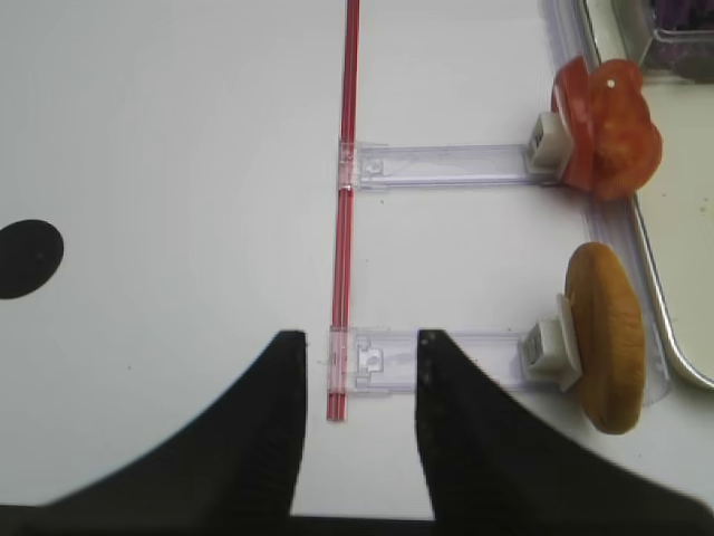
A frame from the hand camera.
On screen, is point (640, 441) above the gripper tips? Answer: no
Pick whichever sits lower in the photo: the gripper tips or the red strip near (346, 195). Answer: the gripper tips
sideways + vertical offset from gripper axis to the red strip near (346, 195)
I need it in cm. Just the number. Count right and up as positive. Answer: [-0.7, -4.0]
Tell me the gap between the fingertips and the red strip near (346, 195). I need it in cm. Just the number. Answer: 27.1
